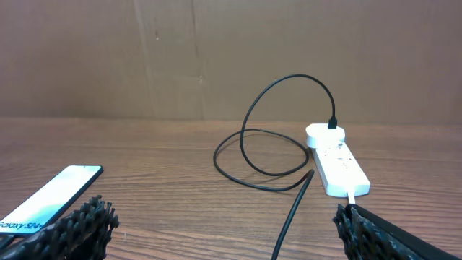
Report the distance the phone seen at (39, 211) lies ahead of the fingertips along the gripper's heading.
0.193 m.
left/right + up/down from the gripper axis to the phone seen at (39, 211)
Left by 0.288 m; down by 0.189 m.
